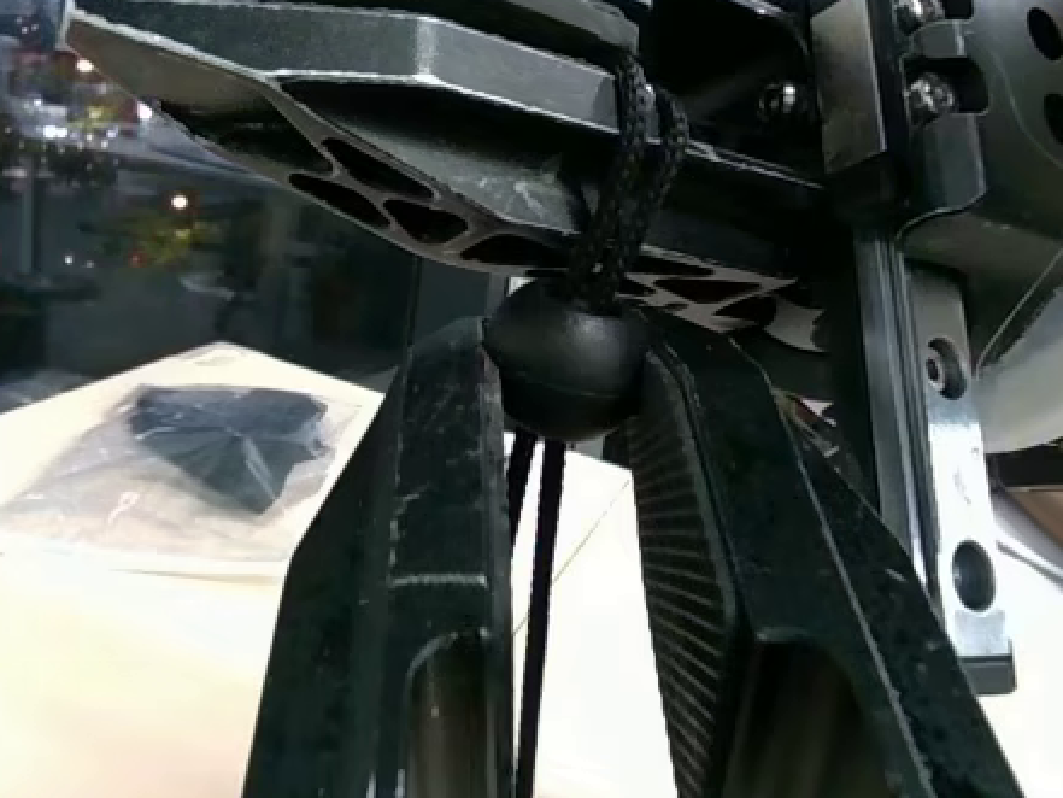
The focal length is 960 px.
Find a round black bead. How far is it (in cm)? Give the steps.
Location: (570, 362)
Edge pixels: (484, 337), (636, 393)
Size in the image = √((636 − 484)² + (393 − 337)²) = 162 px
Physical size ≈ 1.5 cm
Distance from the camera = focal length × physical size ÷ size in the image = 960 × 1.5 ÷ 162 = 8.9 cm
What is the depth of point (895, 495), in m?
0.09
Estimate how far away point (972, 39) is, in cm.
9.7
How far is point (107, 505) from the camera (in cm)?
52.8
